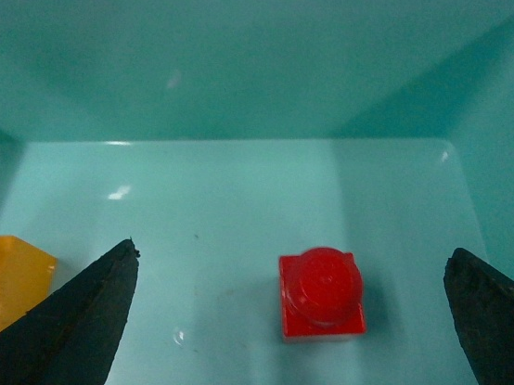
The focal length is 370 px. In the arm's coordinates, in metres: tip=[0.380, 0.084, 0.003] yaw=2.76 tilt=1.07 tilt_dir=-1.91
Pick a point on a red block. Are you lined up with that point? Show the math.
Red block: pixel (322, 294)
Going straight down, the gripper lands at: (290, 283)
Offset right in the image ~ 0.010 m
Offset up in the image ~ -0.004 m
Image right, in the arm's axes = (cos(yaw), sin(yaw)) = (cos(2.76), sin(2.76)) = (-0.928, 0.372)
Image up, in the arm's axes = (-sin(yaw), cos(yaw)) = (-0.372, -0.928)
Move = offset right * image right + offset up * image up = 0.010 * (-0.928, 0.372) + (-0.004) * (-0.372, -0.928) = (-0.008, 0.007) m
New position = tip + move = (0.380, 0.084) + (-0.008, 0.007) = (0.372, 0.091) m
Distance to move = sqrt((-0.008)**2 + 0.007**2) = 0.011 m
Lined up (within 0.02 m)? 0.011 < 0.02, so yes
